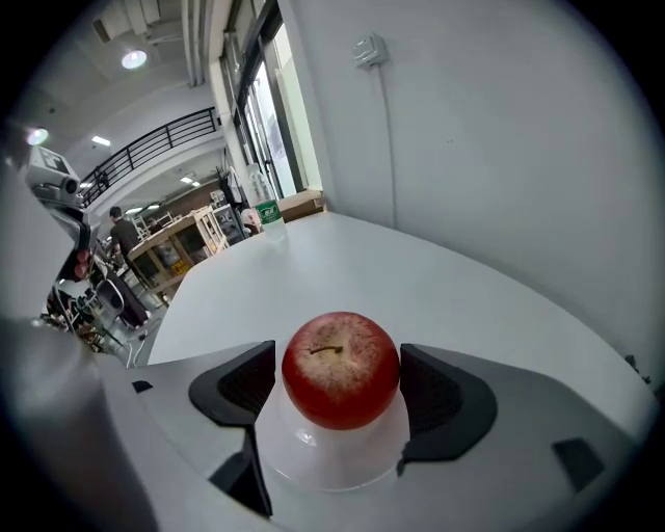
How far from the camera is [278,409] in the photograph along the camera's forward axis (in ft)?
0.345

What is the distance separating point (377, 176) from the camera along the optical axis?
439 mm

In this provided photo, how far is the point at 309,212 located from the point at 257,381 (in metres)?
0.680

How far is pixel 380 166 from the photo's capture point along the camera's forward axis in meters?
0.413

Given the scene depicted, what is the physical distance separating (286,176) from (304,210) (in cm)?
134.8

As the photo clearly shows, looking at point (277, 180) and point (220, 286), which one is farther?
point (277, 180)

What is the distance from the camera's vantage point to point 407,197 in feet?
1.295

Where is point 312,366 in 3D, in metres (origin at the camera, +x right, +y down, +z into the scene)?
(-0.010, 0.050, 0.072)

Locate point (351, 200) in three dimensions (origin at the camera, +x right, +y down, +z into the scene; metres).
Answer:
(0.076, -0.271, 0.587)

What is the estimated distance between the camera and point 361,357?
2.87 inches

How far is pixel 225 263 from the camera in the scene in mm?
422

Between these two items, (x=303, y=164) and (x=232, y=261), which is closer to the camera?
(x=232, y=261)

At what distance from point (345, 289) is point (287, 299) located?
9.2 cm

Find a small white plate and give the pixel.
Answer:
(334, 457)

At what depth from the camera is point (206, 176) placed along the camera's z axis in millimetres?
3248

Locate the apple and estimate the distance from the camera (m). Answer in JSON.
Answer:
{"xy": [342, 369], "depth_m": 0.070}

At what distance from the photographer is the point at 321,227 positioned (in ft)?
1.586

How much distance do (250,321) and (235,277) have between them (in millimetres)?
170

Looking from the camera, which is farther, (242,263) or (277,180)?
(277,180)
